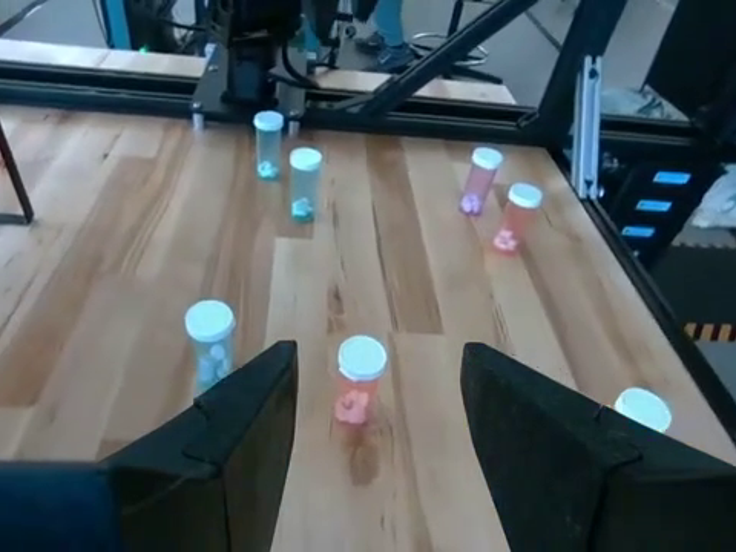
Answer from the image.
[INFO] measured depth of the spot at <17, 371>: 30.0 cm
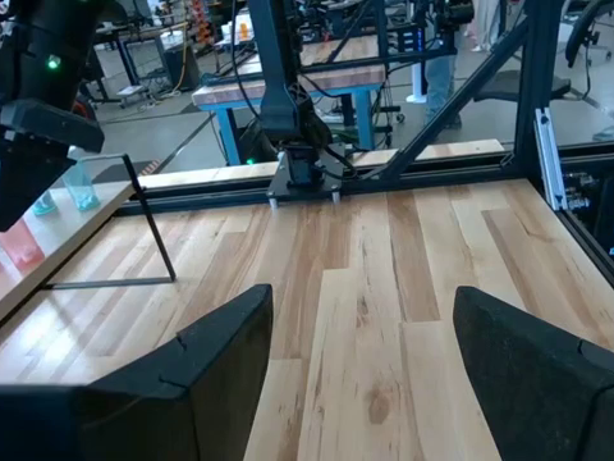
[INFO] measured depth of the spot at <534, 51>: 54.7 cm
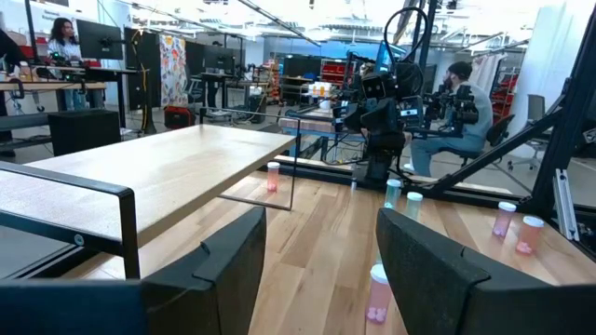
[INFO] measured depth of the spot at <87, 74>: 328.2 cm
